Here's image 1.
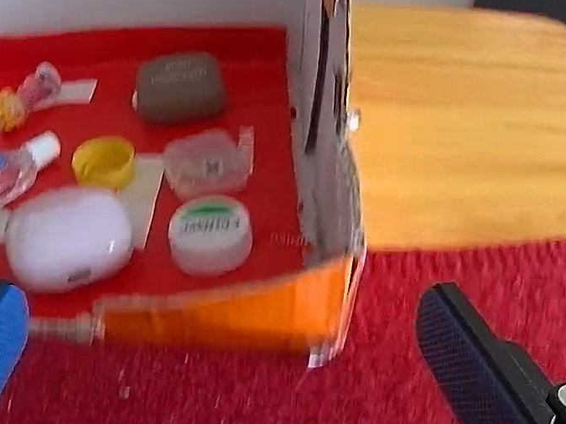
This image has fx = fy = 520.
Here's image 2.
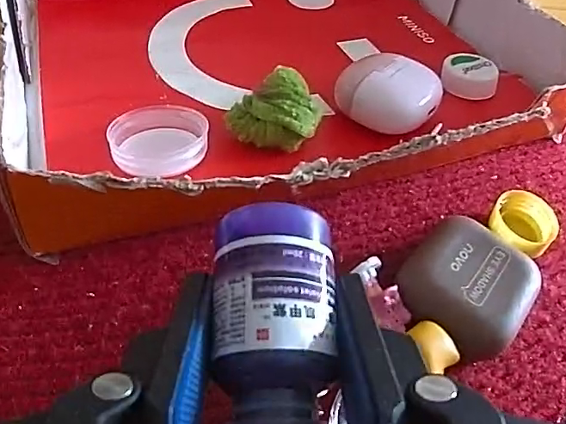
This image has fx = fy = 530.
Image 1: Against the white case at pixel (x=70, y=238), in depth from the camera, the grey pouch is farther.
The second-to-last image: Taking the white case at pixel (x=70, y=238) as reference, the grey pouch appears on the right side in the photo.
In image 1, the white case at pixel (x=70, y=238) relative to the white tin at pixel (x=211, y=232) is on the left.
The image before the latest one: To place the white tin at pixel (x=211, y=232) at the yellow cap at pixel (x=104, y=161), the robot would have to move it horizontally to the left in the image.
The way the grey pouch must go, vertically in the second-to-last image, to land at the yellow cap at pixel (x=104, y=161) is down.
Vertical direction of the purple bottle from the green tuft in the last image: down
